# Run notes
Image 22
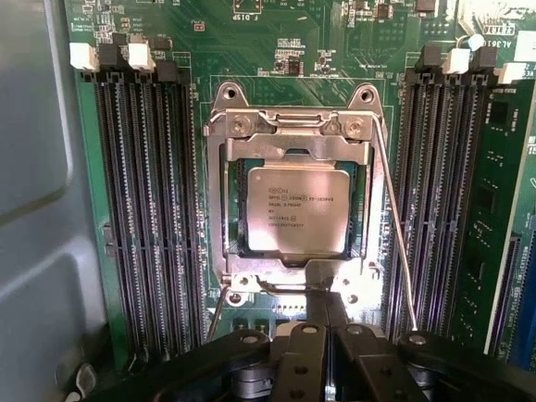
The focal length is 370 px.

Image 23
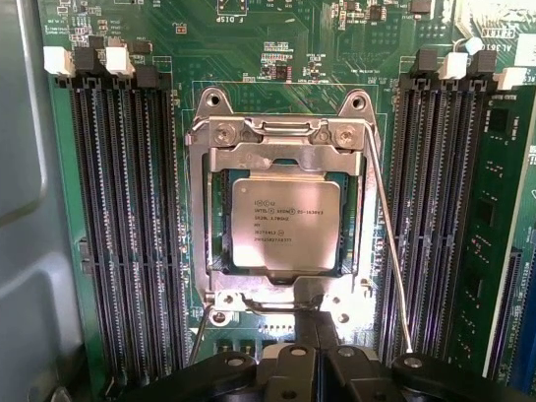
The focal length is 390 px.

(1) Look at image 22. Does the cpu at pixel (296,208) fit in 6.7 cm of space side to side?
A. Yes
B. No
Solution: A.
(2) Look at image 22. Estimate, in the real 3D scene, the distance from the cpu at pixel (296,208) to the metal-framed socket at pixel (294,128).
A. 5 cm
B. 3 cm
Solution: B.
